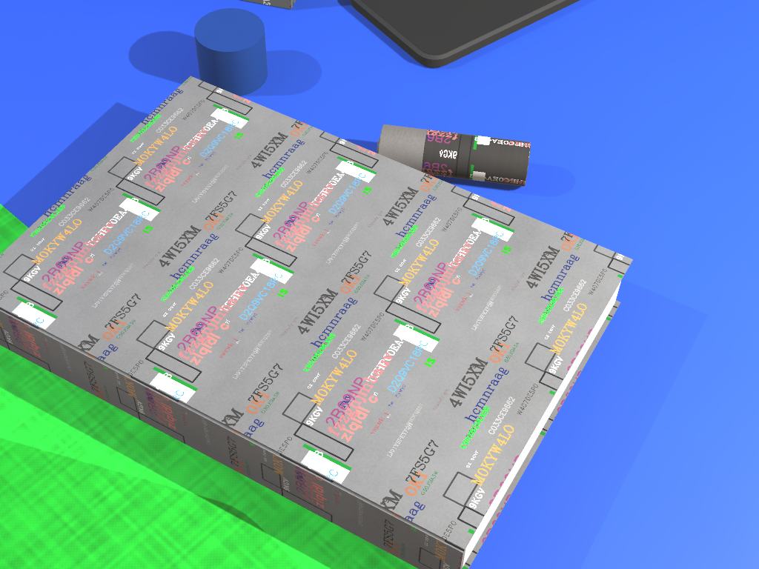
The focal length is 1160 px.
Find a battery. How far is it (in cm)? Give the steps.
Position in the image: (456, 154)
Opposite edges: (377, 145), (528, 164)
Apparent size = √((528 − 377)² + (164 − 145)²) = 152 px
Physical size ≈ 7.0 cm
Depth = focal length × physical size ÷ apparent size = 1160 × 7.0 ÷ 152 = 53.4 cm
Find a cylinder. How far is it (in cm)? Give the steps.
Position in the image: (232, 50)
Opposite edges: (197, 55), (265, 49)
Apparent size = √((265 − 197)² + (55 − 49)²) = 68 px
Physical size ≈ 3.4 cm
Depth = focal length × physical size ÷ apparent size = 1160 × 3.4 ÷ 68 = 58.0 cm
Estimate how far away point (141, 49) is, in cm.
60.9
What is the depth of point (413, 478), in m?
0.411
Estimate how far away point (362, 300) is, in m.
0.463
